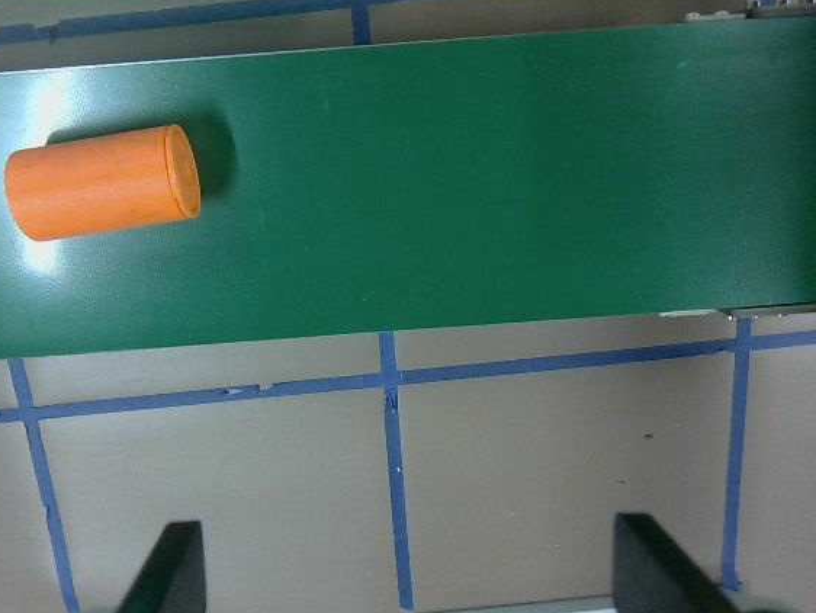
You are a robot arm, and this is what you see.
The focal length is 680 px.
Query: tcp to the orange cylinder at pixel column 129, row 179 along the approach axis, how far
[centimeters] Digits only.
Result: 16.9
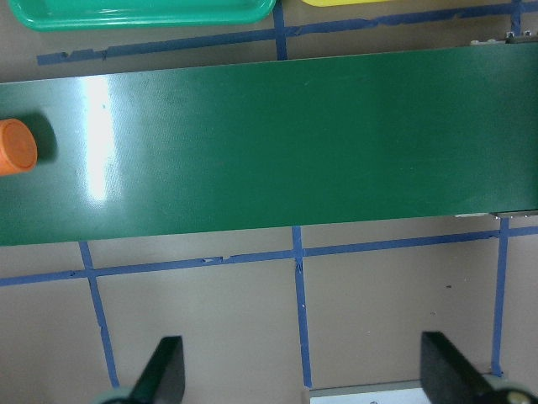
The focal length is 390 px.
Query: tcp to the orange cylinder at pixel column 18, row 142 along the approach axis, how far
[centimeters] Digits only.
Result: 18.2
